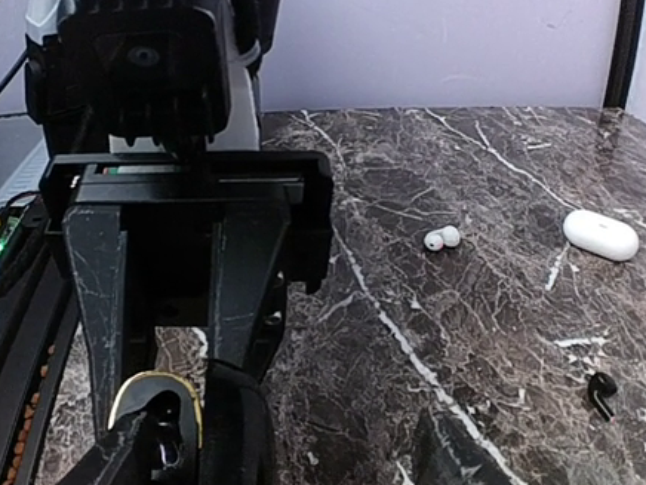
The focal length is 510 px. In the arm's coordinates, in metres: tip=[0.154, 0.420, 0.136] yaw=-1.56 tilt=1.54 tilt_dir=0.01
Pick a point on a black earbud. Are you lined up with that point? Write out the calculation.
Black earbud: at (600, 393)
Spot straight below the gripper: (282, 450)
Error right in the picture ≈ 0.181 m
Error up in the picture ≈ 0.091 m
Picture right, in the arm's axes = (cos(yaw), sin(yaw)) = (cos(-1.56), sin(-1.56)) = (0.011, -1.000)
Picture up, in the arm's axes = (-sin(yaw), cos(yaw)) = (1.000, 0.011)
Move = error right * picture right + error up * picture up = 0.181 * (0.011, -1.000) + 0.091 * (1.000, 0.011) = (0.093, -0.180) m
New position = tip + move = (0.154, 0.420) + (0.093, -0.180) = (0.247, 0.240) m
Length of the move = sqrt(0.093^2 + (-0.180)^2) = 0.203 m
Lined up (within 0.02 m)? 0.203 >= 0.02, so no
